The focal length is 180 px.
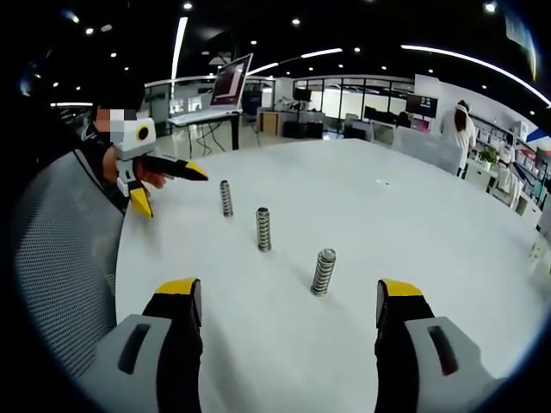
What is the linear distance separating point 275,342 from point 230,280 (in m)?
0.086

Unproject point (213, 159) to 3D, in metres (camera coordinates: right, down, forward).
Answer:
(-0.236, -0.152, 0.586)

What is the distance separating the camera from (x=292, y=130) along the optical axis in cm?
478.5

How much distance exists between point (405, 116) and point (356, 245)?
3.702 m

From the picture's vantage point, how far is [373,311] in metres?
0.146

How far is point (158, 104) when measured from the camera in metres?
4.005

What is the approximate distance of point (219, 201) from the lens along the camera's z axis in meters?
0.335

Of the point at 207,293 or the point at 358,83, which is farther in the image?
the point at 358,83

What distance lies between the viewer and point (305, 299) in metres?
0.165

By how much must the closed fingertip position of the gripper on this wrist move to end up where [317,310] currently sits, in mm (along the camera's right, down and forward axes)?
(30, 42, 29)

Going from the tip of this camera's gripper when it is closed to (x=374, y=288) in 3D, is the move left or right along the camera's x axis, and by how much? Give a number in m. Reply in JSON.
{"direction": "right", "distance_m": 0.101}

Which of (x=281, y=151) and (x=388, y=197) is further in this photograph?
(x=281, y=151)

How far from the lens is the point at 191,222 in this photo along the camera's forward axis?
10.75 inches

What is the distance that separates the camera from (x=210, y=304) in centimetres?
15.3

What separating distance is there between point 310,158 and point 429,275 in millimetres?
518

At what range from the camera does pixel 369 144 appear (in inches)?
39.98

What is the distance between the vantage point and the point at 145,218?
271 millimetres

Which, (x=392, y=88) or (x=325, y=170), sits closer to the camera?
(x=325, y=170)

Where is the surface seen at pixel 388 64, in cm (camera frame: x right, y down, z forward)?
(304.6, -400.7, 339.3)

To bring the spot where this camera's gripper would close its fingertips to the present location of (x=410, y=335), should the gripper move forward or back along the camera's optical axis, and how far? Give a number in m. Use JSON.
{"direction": "back", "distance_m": 0.080}

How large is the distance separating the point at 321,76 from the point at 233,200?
20.789ft

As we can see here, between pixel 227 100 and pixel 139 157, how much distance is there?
1.826 feet

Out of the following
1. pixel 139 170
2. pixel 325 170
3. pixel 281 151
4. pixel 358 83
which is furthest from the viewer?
pixel 358 83

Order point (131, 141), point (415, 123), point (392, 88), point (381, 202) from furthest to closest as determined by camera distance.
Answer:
1. point (392, 88)
2. point (415, 123)
3. point (381, 202)
4. point (131, 141)

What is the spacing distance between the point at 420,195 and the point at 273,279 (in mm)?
455

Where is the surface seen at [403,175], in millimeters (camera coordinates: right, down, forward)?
(431, -102, 544)

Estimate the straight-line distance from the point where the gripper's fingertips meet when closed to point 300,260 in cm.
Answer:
9.2
